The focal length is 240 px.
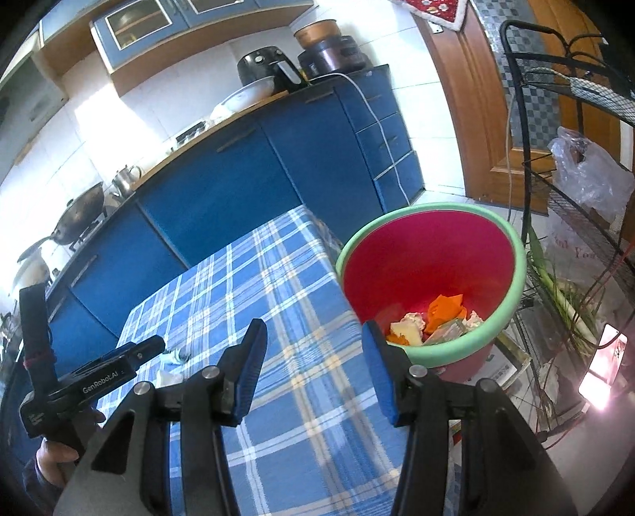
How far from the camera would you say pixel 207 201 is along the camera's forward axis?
69.8cm

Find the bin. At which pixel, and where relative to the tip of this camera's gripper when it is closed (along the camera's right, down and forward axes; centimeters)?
(433, 266), offset (21.4, -3.0, 27.8)

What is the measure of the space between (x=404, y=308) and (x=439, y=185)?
1.10 meters

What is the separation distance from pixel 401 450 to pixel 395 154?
126.4cm

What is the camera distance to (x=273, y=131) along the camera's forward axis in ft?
2.45

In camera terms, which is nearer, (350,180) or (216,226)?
(216,226)

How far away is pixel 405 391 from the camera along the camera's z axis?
70 mm

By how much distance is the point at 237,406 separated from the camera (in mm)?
66

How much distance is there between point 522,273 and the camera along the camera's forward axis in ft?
0.59

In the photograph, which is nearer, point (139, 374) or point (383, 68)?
point (139, 374)

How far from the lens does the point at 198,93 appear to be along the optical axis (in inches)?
36.24

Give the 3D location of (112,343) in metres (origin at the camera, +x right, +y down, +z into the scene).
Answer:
(-0.708, 0.282, 0.599)

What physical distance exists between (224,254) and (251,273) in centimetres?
14.4

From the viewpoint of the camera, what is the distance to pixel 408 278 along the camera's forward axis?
42.7 centimetres

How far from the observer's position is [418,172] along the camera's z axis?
1.26 metres

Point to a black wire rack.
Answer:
(524, 126)

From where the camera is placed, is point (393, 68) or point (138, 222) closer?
point (138, 222)

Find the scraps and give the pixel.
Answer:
[175, 357]

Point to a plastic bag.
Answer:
(591, 179)

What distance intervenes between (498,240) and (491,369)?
0.25 meters

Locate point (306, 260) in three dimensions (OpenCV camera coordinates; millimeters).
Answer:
(-11, -2, 338)
